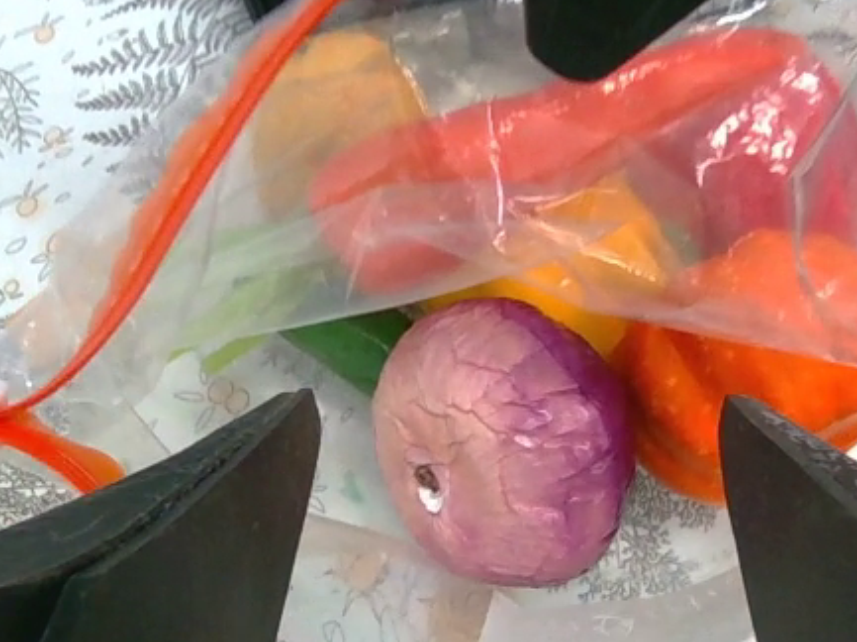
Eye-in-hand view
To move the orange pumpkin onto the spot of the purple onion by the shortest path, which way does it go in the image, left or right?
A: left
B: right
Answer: A
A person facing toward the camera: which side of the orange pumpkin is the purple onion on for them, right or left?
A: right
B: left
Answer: A
